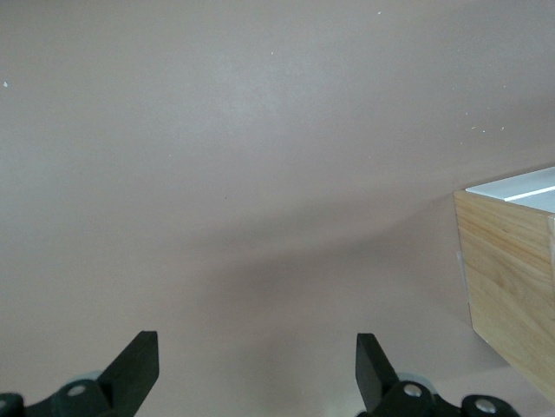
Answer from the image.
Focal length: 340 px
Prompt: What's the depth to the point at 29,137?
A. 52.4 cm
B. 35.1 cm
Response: A

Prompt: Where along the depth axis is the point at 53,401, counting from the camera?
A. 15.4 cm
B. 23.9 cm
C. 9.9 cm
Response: C

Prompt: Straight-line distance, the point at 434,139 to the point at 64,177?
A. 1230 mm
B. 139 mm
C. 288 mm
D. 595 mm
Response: D

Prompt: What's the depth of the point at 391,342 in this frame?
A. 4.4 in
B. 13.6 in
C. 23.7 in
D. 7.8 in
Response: C

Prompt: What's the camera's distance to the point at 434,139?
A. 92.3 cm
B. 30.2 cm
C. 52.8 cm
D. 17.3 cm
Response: C

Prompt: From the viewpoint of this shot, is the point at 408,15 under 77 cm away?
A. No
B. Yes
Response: B

